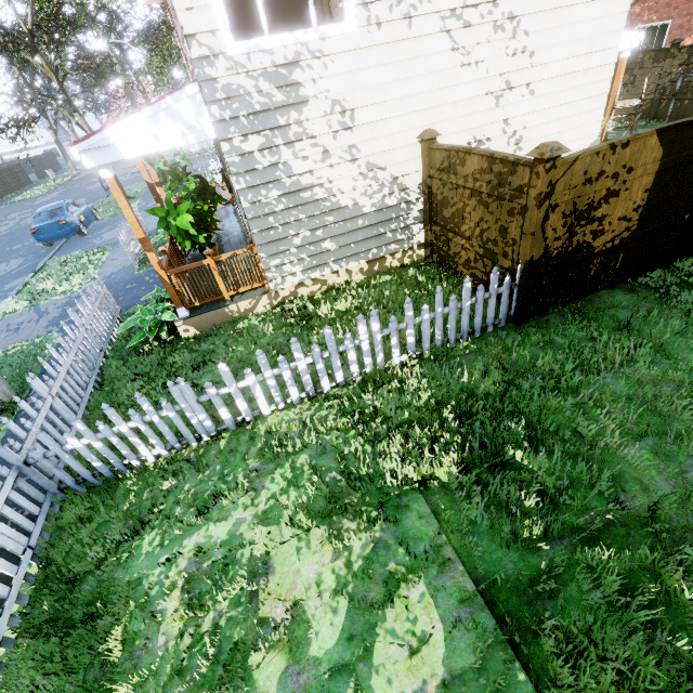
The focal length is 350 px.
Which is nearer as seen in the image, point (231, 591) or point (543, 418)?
point (231, 591)

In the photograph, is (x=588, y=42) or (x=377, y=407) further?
(x=588, y=42)

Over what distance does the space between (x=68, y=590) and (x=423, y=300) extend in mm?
6329

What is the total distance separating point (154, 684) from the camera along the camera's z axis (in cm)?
287

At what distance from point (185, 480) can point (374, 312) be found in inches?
127

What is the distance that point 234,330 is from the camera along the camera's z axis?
693 centimetres

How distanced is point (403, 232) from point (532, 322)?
3.30 metres

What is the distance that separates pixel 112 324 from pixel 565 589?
8937 mm

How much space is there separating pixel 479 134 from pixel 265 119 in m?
4.17

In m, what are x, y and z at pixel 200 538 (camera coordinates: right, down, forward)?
(-1.57, 2.08, 3.75)

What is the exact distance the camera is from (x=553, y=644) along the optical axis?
8.57 ft

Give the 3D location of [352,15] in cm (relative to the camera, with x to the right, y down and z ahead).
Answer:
(9, -497, 520)

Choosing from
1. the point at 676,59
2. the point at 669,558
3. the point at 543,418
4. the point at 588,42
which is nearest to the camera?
the point at 669,558

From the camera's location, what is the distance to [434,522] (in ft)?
11.3

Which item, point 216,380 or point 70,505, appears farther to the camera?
point 216,380

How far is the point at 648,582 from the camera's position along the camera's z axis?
287 centimetres

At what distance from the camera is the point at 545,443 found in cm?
380

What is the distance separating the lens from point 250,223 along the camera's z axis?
631cm

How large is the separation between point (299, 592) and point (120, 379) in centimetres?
496

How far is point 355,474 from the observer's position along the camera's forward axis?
3949 mm

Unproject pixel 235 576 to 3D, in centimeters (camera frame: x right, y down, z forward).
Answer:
(-108, 225, 339)

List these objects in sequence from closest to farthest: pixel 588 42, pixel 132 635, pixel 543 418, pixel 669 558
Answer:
pixel 669 558
pixel 132 635
pixel 543 418
pixel 588 42

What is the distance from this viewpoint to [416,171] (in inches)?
269
